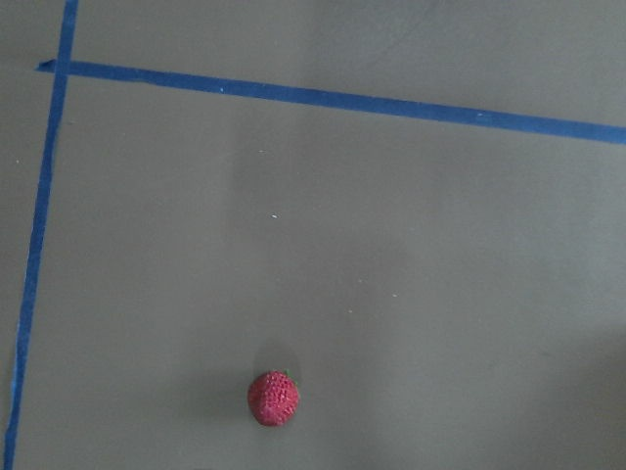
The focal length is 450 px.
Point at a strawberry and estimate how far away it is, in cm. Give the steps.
Location: (274, 398)
Edge pixels: (252, 414), (293, 381)
Size in pixels = sqrt((293 - 252)**2 + (414 - 381)**2) = 53 px
Real size ~ 3.1 cm
Depth = focal length * real size / size in pixels = 450 * 3.1 / 53 = 26.3 cm
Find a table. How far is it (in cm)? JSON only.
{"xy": [391, 245], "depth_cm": 28.6}
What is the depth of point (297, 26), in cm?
29.0
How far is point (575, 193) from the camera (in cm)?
27.5
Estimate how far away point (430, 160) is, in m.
0.283
